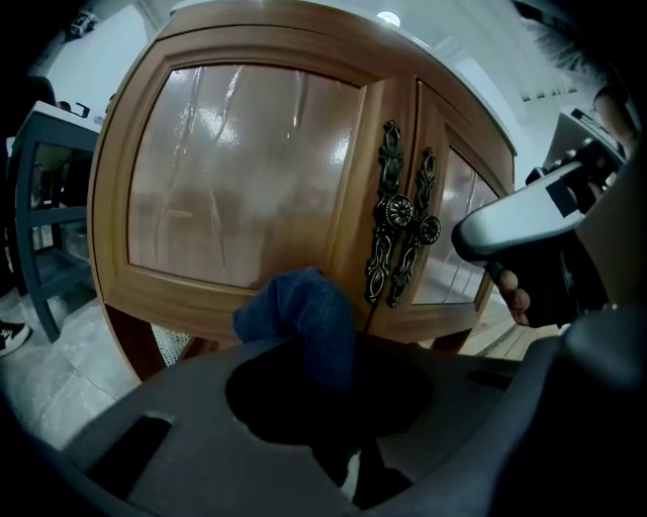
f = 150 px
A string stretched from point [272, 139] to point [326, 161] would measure 1.6 inches.
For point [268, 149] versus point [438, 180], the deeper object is point [438, 180].
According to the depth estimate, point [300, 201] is 4.0 inches from the camera.
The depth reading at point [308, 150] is 3.7 inches.
